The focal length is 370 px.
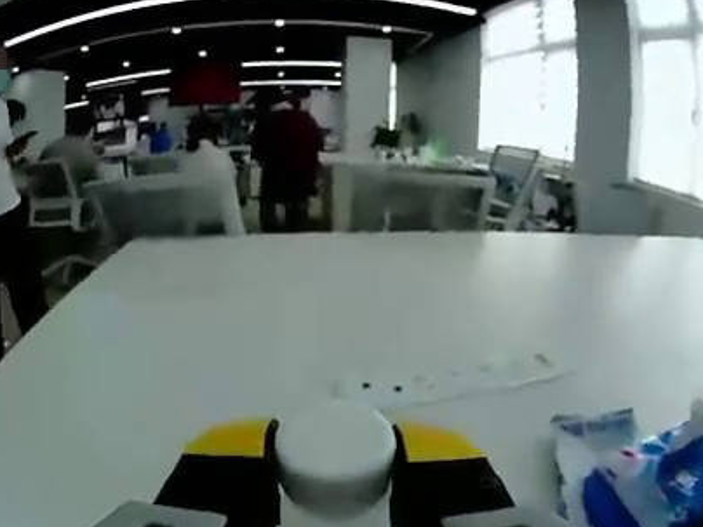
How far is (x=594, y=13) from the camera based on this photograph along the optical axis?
1.868 m

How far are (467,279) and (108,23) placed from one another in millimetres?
5378

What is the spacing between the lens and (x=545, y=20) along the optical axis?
8.170 feet

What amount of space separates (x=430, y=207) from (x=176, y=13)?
15.239 feet

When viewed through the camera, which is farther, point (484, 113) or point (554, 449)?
point (484, 113)

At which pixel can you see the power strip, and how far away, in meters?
[448,378], 0.359 meters

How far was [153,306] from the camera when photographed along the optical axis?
0.496 meters

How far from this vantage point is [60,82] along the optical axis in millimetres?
3273

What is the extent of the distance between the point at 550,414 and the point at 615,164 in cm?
252.1

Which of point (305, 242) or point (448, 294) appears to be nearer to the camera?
point (448, 294)

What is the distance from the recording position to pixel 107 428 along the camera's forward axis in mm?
272

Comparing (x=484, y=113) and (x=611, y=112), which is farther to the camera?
(x=484, y=113)

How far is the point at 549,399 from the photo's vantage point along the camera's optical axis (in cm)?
31.2

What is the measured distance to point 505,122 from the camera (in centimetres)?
334.2

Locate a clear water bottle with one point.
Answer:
(334,466)

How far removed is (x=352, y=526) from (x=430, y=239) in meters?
0.616

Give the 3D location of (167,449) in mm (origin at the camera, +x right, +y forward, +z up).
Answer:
(-159, 264, -164)

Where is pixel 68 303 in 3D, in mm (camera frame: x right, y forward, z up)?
(-481, 492, -74)

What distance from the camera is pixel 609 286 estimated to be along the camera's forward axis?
52.0 centimetres
